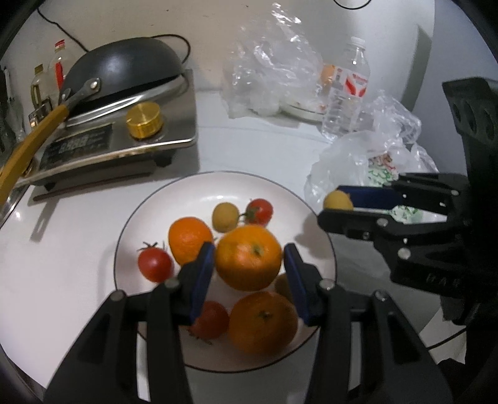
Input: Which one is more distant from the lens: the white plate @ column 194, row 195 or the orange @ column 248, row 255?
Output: I'd go with the white plate.
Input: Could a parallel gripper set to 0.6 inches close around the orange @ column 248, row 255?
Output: no
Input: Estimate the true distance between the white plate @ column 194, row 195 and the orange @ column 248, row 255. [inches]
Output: Approximately 4.1 inches.
